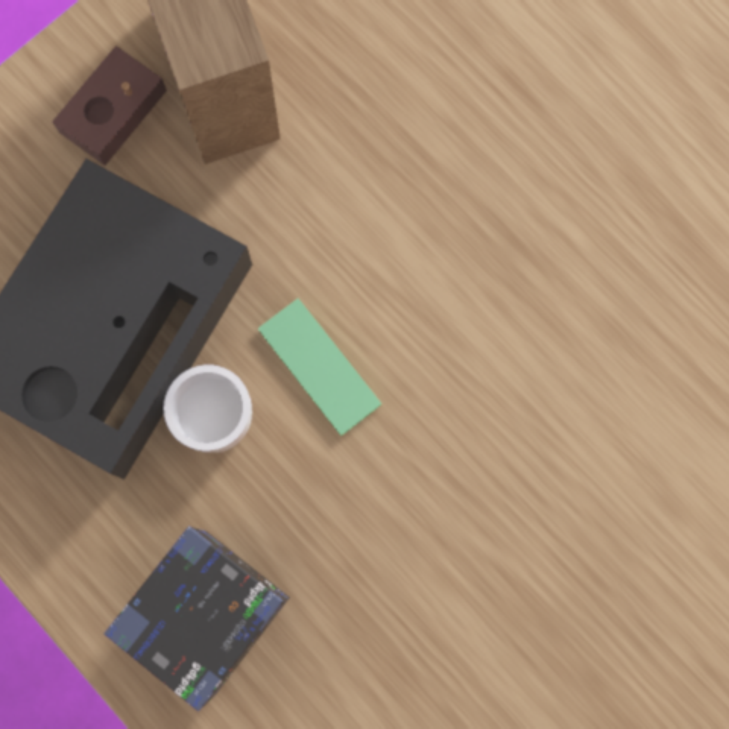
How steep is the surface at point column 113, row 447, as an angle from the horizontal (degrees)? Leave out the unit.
1
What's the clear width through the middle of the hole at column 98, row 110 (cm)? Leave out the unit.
1.9
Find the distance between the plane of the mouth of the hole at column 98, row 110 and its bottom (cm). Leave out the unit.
0.9
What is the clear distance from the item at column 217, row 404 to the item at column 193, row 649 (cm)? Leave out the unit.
4.7
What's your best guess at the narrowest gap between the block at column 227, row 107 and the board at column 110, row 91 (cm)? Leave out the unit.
0.7
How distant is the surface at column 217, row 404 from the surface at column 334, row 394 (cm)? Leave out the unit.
7.3
